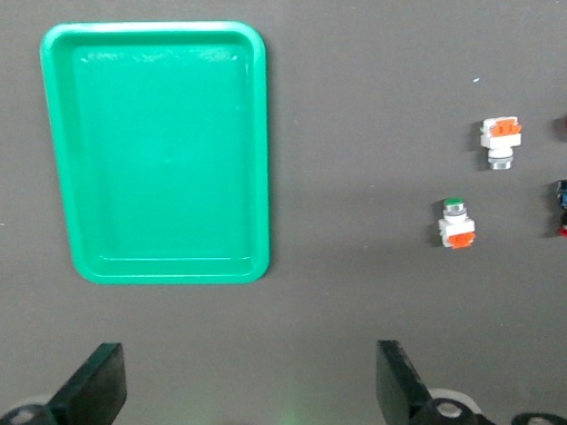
(1) For this image, determine the depth of the point at (548, 87). Give it in metres.
Solution: It's about 0.541m away.
(2) Estimate how far from the lens the point at (189, 272) is. Give it in metres.
Solution: About 0.590m.
(3) What's the camera's distance to the point at (496, 17)? Give it in metres.
Solution: It's about 0.516m away.
(4) distance from camera to the point at (332, 49)? Give it in metres.
Solution: Close to 0.525m.
(5) Check if the point at (193, 53) is closer to camera than the point at (177, 342).
Solution: yes
